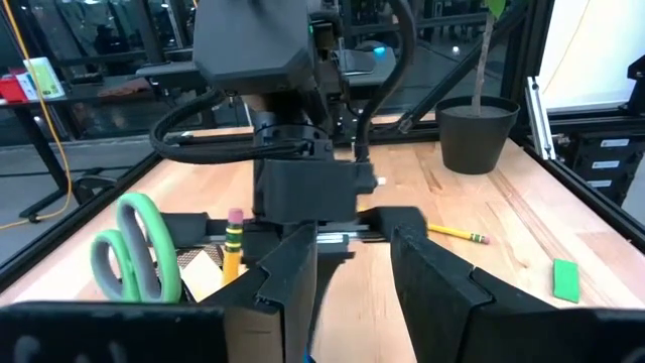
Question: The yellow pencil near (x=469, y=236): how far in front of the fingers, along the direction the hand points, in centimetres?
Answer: 24.7 cm

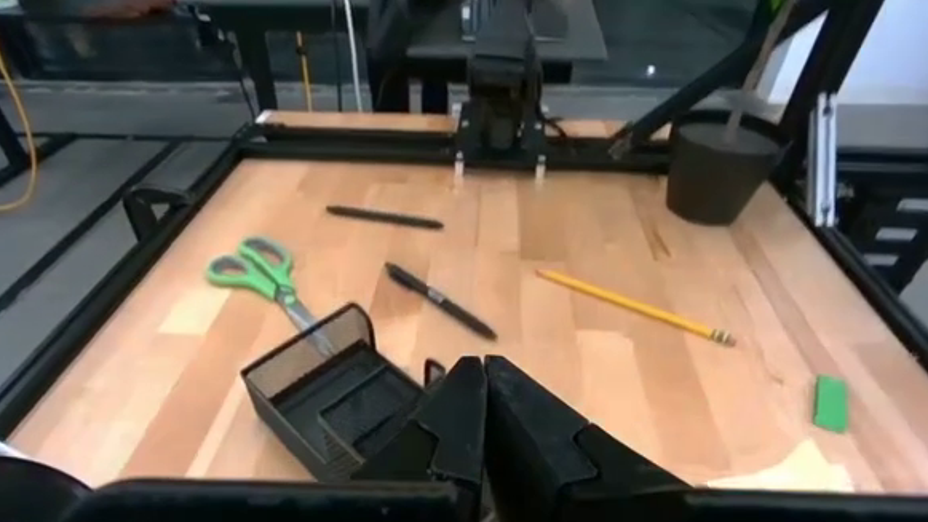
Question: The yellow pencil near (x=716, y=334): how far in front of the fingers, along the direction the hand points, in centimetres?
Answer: 31.9 cm

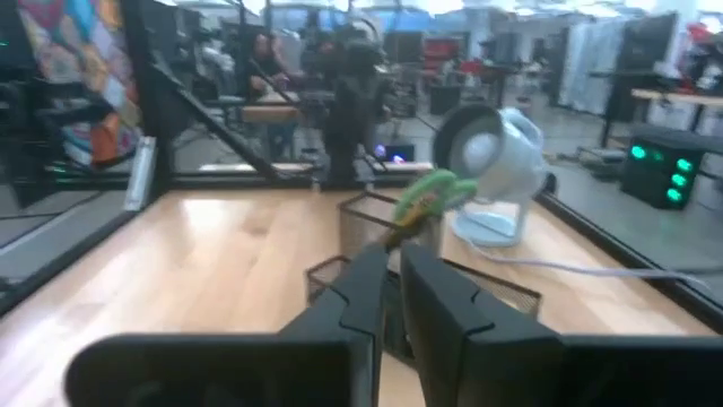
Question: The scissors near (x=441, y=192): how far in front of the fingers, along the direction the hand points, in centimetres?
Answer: 20.3 cm

